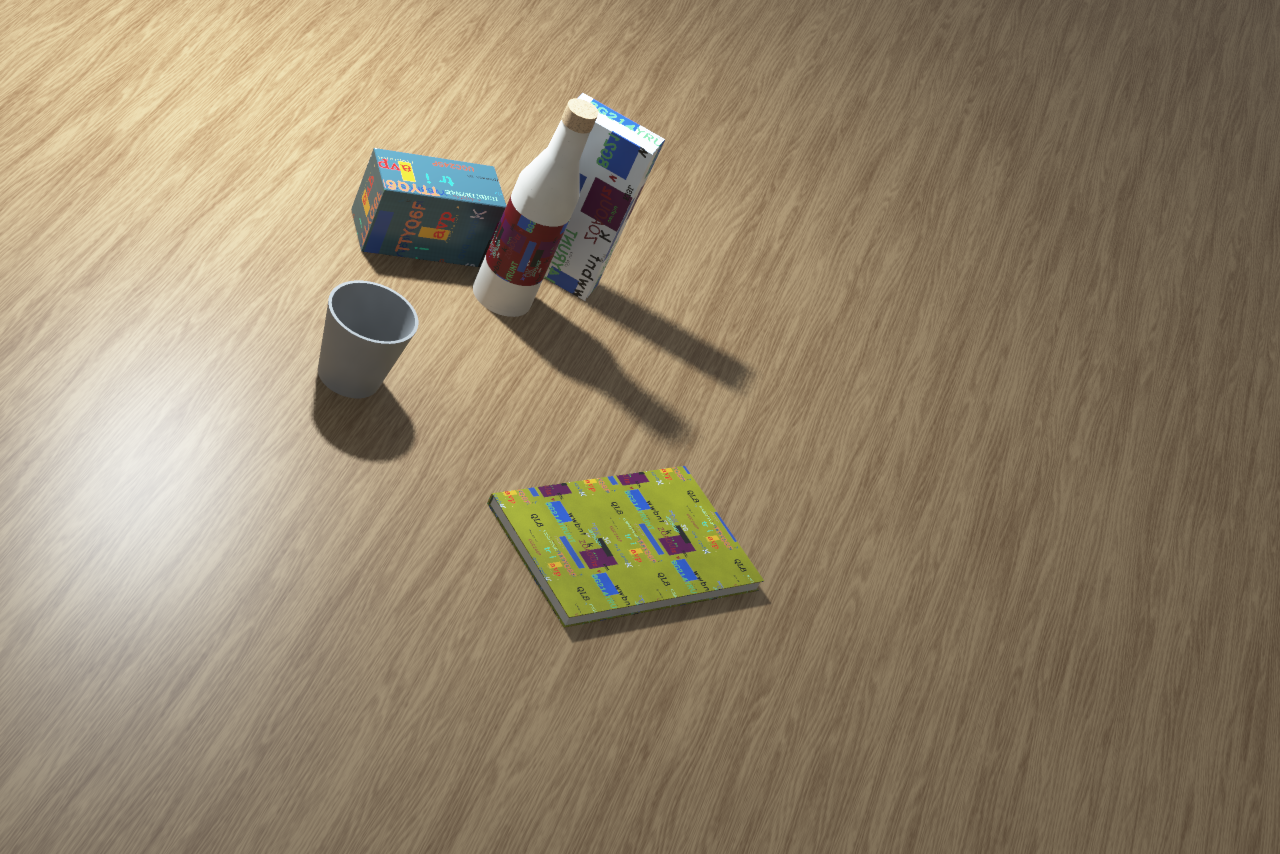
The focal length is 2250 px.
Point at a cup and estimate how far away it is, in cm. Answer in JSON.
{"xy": [363, 337], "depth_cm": 194.7}
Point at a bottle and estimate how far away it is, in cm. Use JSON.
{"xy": [535, 218], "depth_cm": 210.0}
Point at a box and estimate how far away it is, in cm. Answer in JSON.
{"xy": [427, 208], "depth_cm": 214.6}
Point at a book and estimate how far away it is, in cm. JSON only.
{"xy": [624, 544], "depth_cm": 197.7}
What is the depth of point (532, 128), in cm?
243.3
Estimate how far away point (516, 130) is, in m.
2.418
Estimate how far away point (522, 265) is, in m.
2.135
